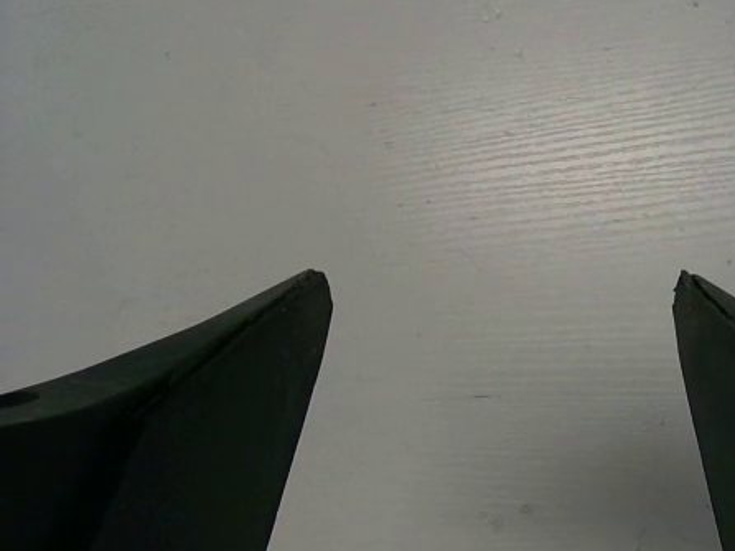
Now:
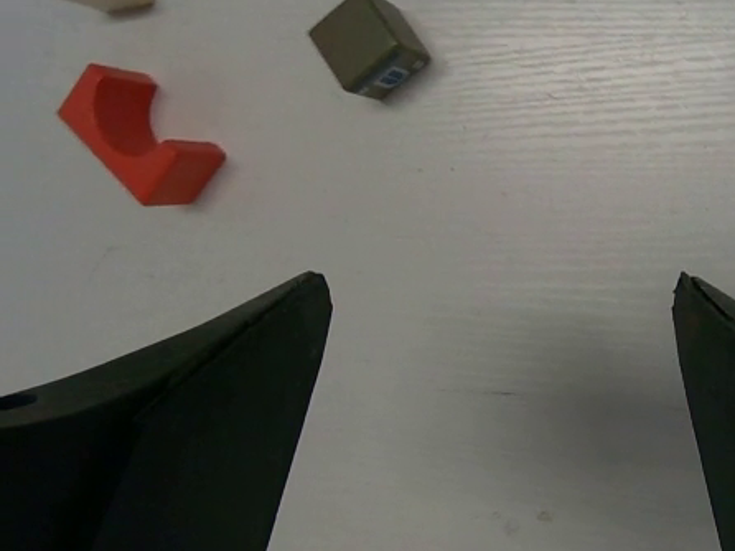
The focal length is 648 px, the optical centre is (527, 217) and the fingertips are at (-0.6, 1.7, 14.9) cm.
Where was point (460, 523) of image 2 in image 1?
[451, 526]
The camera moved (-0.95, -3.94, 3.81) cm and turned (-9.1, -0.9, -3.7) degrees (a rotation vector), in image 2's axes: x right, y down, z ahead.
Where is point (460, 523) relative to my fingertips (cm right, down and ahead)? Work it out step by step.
Match in image 1: (451, 526)
Lens distortion: small
Corrected for the turn = (451, 526) rotated by (9.1, 0.9, 3.7) degrees = (450, 403)
Parallax in y = 403 - 523 = -120 px
Pixels from centre = 403 - 217 = 186 px
Depth = (focal length · move down - pixels from centre · move ahead) / parallax = (648 · (-3.94) - 186 · 3.81) / (-120) = (-2553.12 - 708.66) / (-120) = -3261.78 / (-120) = 27.2 cm
Right of the camera = (x - centre x) · depth / focal length = (460 - 527) · 27.2 / 648 = -2.8 cm
Down from the camera = (y - centre y) · depth / focal length = (523 - 217) · 27.2 / 648 = 12.8 cm
From the fingertips = (right, down, depth) - fingertips = (-2.8, 12.8, 27.2) - (-0.6, 1.7, 14.9) = (-2.2, 11.1, 12.3) cm
Would closing now pinch that exact spot? no
